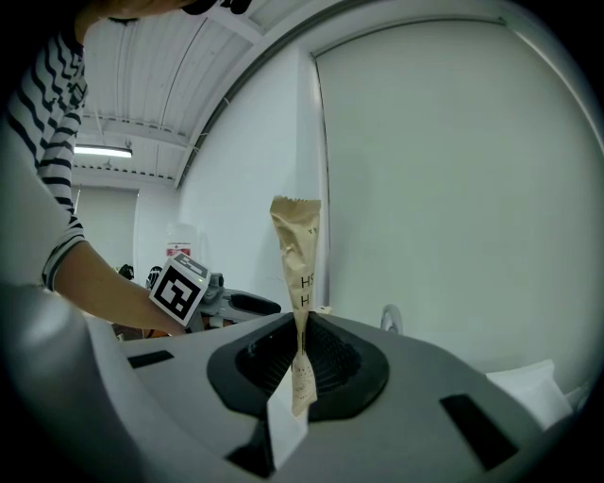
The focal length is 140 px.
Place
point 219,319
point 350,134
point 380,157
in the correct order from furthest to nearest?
1. point 350,134
2. point 380,157
3. point 219,319

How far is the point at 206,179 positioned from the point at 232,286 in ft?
3.651

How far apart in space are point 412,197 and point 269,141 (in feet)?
1.905

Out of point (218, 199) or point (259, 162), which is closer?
point (259, 162)

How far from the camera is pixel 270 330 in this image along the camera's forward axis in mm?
73

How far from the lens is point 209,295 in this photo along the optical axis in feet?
0.575

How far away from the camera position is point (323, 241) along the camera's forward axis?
0.527 m

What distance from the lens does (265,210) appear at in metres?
0.507

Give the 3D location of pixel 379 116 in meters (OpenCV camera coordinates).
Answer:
(0.293, -0.475, 0.403)

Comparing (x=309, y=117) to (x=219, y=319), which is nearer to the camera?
(x=219, y=319)

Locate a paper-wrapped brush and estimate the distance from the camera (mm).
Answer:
(296, 254), 89 mm

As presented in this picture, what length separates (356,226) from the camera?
0.461 metres

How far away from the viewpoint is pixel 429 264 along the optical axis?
318 millimetres

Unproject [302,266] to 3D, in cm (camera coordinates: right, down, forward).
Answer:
(0.0, 1.6, 9.0)

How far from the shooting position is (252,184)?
58.0 centimetres

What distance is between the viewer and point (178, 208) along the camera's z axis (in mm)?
2726

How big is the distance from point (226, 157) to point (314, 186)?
0.758 meters

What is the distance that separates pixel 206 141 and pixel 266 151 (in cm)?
180.5
